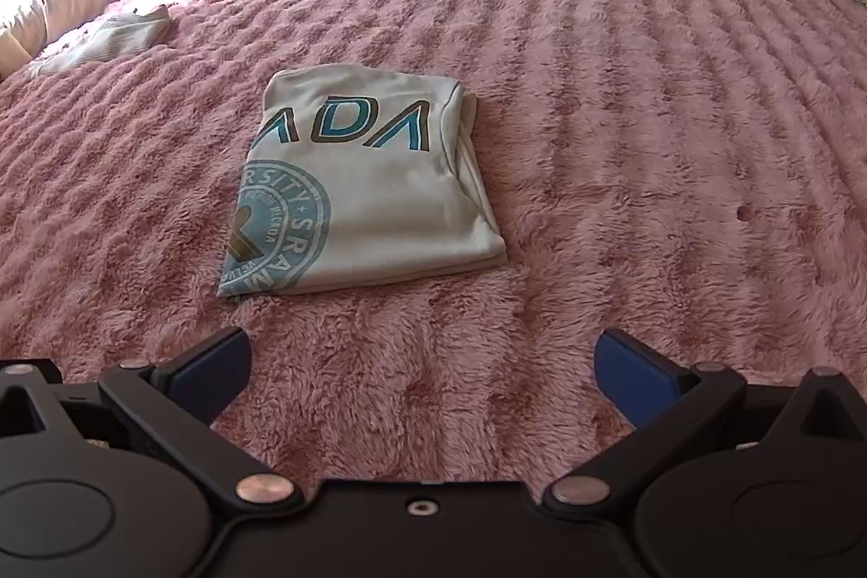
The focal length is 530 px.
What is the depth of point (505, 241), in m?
0.48
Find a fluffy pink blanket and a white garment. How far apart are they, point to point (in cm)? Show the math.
Fluffy pink blanket: at (717, 163), depth ~ 52.0 cm
White garment: at (358, 186), depth ~ 52.0 cm
Gap in the image plane ~ 38.5 cm
Depth gap = 52.0 - 52.0 = 0.0 cm
Straight-line distance = sqrt(gap in the image plane**2 + depth gap**2) = sqrt(38.5**2 + 0.0**2) = 38.5 cm
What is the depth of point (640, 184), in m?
0.51
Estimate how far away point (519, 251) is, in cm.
46.5
